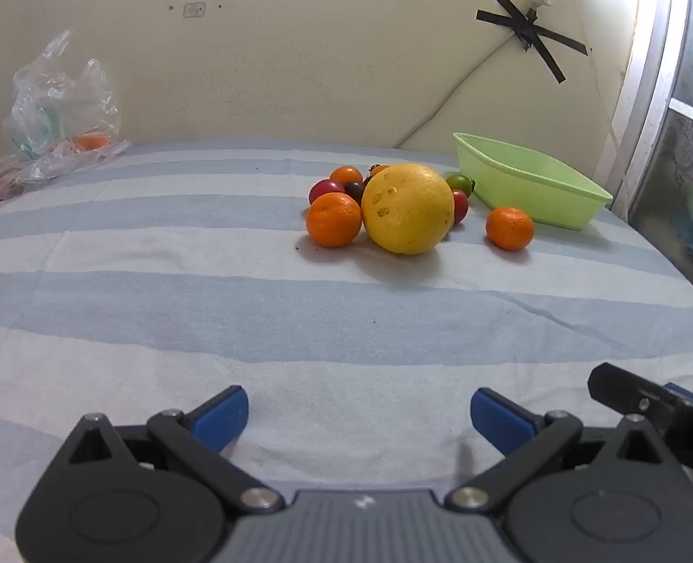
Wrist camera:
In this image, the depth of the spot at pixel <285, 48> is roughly 17 in.
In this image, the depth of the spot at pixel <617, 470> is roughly 2 in.
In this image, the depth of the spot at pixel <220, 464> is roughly 3 in.
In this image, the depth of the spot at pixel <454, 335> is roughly 8 in.
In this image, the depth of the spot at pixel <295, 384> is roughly 6 in.
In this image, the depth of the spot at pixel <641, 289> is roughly 11 in.
